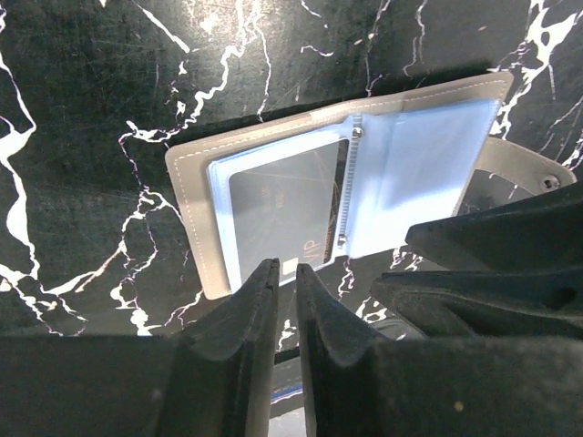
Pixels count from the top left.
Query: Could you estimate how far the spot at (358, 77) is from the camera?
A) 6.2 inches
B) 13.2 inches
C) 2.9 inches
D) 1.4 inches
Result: A) 6.2 inches
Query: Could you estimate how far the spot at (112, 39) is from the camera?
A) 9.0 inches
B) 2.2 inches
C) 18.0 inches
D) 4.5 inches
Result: D) 4.5 inches
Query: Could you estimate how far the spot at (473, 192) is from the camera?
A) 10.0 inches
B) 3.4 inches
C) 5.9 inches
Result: A) 10.0 inches
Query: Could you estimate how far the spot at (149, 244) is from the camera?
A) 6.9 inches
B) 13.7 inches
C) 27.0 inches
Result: A) 6.9 inches
